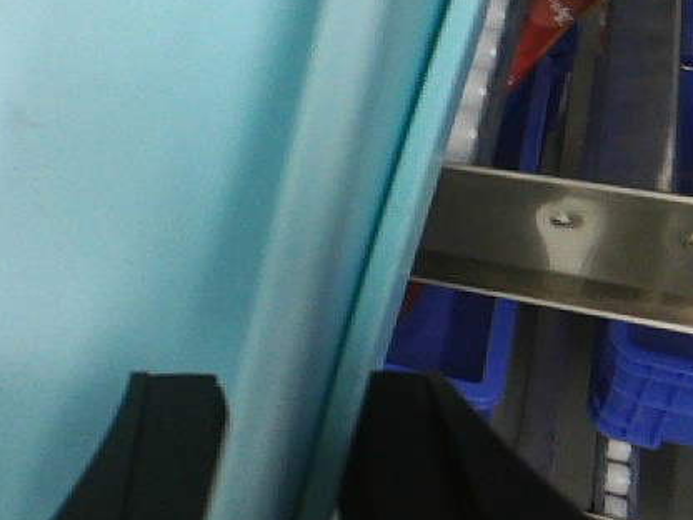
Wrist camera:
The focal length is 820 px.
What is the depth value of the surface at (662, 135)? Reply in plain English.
The surface at (662, 135) appears at a camera distance of 39cm.
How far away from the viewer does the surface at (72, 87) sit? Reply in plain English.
From where the picture was taken, the surface at (72, 87) is about 17cm away.
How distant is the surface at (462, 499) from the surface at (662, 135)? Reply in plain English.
The surface at (662, 135) and the surface at (462, 499) are 34cm apart.
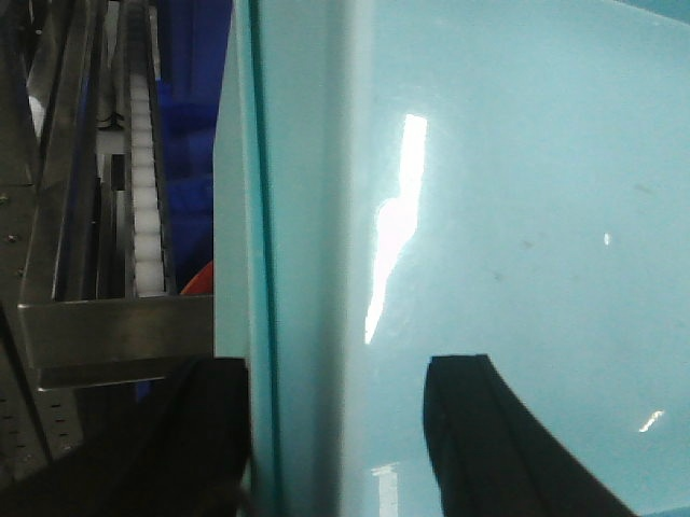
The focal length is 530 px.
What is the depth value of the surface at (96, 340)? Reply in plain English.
The surface at (96, 340) appears at a camera distance of 40cm.
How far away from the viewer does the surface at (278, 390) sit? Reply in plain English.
From where the picture was taken, the surface at (278, 390) is about 10cm away.
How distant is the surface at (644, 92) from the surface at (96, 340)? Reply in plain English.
The surface at (96, 340) and the surface at (644, 92) are 38cm apart.
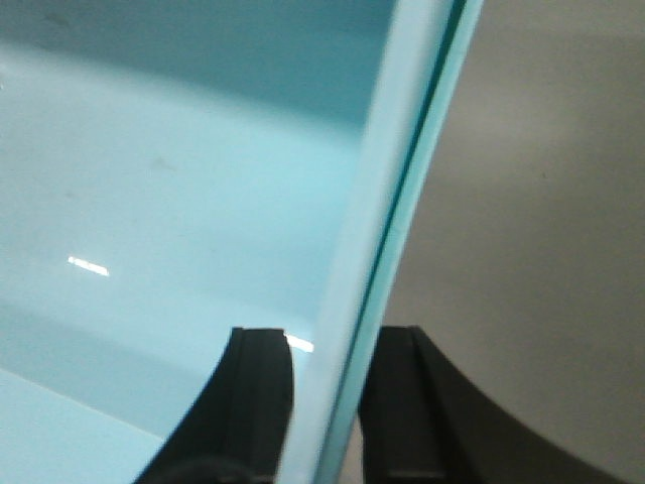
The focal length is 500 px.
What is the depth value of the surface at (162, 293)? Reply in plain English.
The surface at (162, 293) appears at a camera distance of 22cm.
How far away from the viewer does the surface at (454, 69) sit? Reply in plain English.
From where the picture was taken, the surface at (454, 69) is about 11cm away.
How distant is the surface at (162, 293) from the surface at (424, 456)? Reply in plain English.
The surface at (424, 456) and the surface at (162, 293) are 17cm apart.
